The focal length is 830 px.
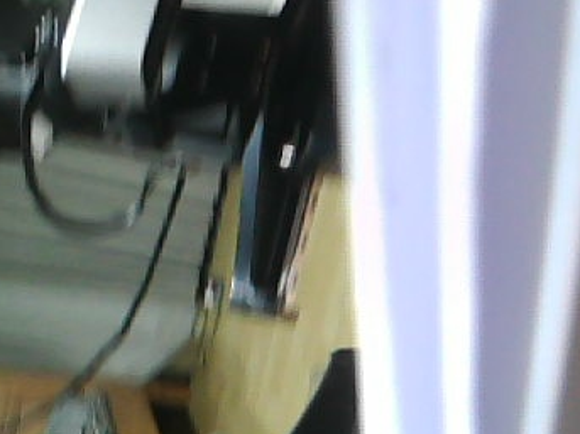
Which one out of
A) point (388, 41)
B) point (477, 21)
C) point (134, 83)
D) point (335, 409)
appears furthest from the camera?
point (134, 83)

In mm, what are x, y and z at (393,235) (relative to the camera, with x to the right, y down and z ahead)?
(9, 2, 71)

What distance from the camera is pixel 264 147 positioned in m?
0.282

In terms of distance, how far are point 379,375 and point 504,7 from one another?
56mm

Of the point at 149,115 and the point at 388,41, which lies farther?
the point at 149,115

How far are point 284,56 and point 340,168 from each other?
0.142 ft

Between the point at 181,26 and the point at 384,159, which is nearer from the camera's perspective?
the point at 384,159

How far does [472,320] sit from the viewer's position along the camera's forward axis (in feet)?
0.220

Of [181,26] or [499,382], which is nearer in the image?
[499,382]

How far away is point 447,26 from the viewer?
0.217ft

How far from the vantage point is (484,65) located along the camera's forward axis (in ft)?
0.220

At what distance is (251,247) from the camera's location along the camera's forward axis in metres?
0.286

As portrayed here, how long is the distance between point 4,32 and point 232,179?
0.102m

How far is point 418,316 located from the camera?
69 mm

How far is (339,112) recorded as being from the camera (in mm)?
283

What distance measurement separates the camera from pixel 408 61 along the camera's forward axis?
0.184 metres

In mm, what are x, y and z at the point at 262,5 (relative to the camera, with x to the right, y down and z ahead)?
(-9, -71, 283)

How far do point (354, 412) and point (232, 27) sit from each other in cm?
20.0

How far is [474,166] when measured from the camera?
0.217ft

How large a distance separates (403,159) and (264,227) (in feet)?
0.720

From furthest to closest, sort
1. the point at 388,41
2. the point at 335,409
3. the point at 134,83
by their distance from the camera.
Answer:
the point at 134,83, the point at 388,41, the point at 335,409

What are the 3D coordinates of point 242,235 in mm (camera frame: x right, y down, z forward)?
(-16, 6, 287)
